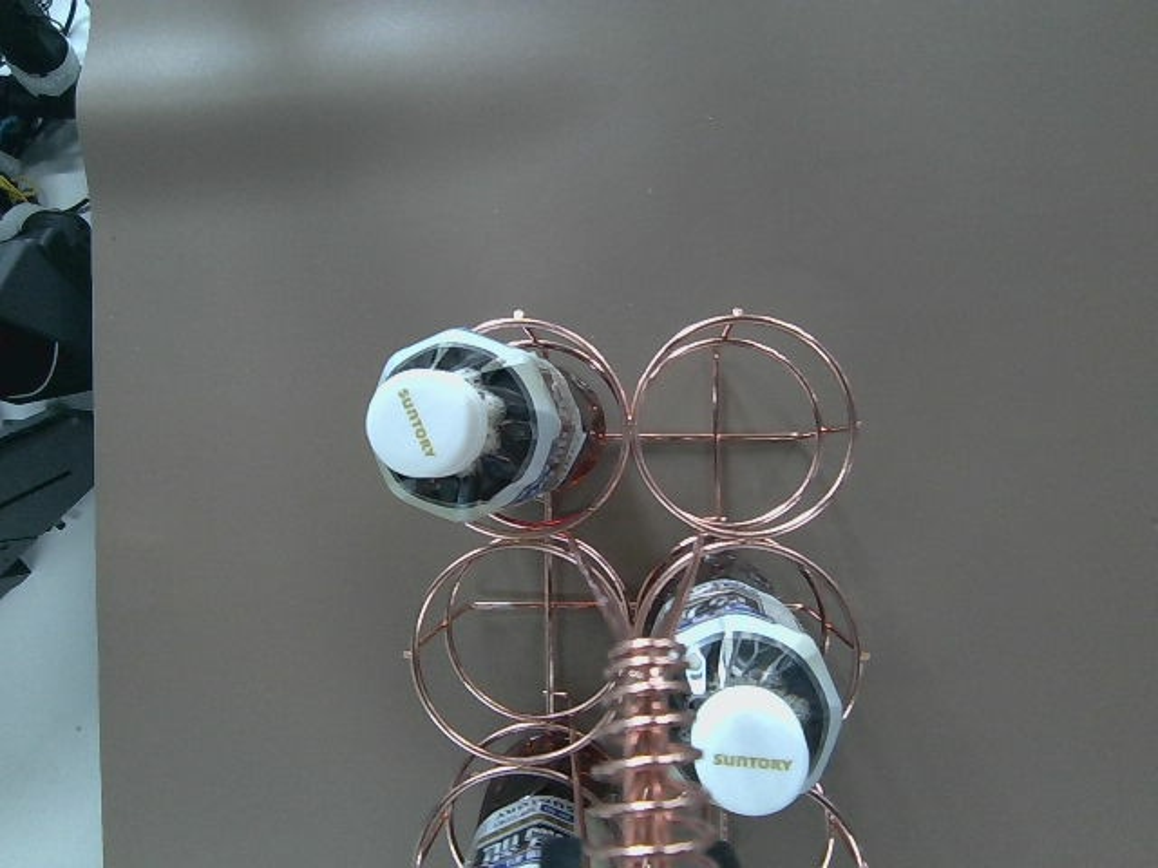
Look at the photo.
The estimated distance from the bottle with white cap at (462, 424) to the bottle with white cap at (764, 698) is 0.111 m.
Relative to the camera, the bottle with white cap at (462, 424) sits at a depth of 0.234 m.
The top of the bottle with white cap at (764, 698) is 0.213 m above the tabletop.
